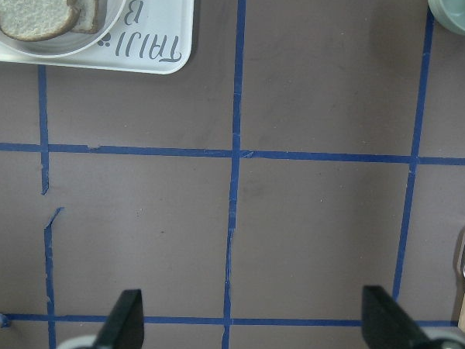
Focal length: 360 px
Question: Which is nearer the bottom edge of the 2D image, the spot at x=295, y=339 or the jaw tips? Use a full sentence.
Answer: The spot at x=295, y=339 is nearer the bottom of the 2D image than the jaw tips.

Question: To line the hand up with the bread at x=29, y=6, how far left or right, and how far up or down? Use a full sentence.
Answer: Lining up the fingers on the bread at x=29, y=6 means moving them 9.0 in to the left and 8.1 in up.

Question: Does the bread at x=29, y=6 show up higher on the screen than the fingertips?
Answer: Yes.

